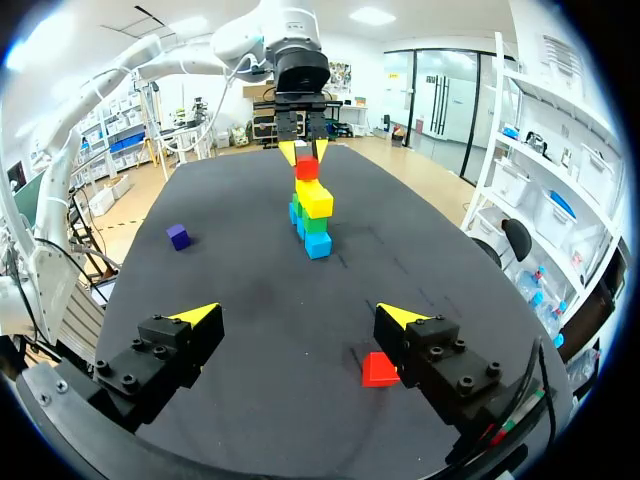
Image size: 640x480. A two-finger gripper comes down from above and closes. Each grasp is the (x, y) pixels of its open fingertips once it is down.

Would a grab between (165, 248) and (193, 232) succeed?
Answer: Yes

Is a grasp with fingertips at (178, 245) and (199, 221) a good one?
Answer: No

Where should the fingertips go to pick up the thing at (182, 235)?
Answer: [[167, 255], [190, 229]]

